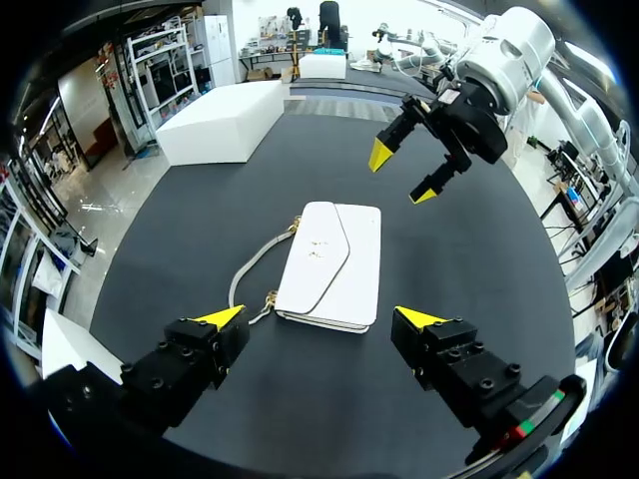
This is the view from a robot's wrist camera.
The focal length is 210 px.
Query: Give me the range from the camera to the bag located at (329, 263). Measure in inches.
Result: approximately 11.7 inches
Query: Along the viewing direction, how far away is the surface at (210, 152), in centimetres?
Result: approximately 51.2 centimetres
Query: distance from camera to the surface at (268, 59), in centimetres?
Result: approximately 375.3 centimetres
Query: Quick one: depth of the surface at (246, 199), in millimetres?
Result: approximately 455 millimetres
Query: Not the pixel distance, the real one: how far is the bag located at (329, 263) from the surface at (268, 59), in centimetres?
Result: approximately 582.0 centimetres
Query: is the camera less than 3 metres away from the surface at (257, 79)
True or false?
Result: false
